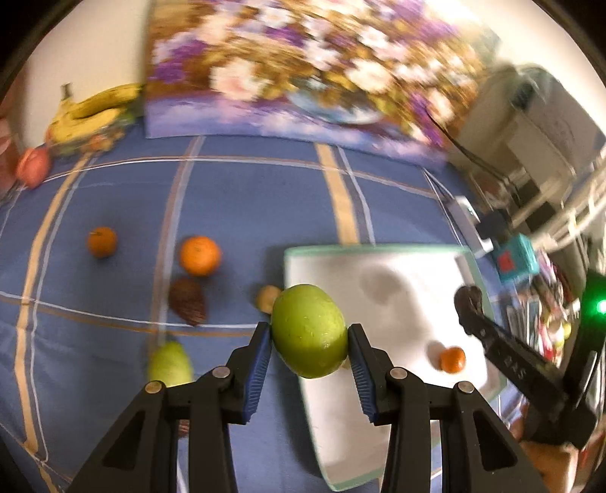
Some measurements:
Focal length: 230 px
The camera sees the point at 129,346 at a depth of 0.162 m.
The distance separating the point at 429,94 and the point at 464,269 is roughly 0.313 m.
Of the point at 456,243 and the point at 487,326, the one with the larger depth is the point at 456,243.
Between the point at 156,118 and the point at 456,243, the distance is 0.542 m.
